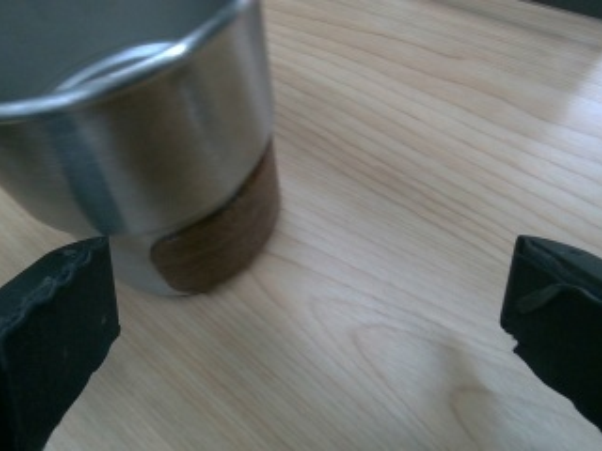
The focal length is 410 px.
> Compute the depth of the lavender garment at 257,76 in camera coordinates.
Not in the image.
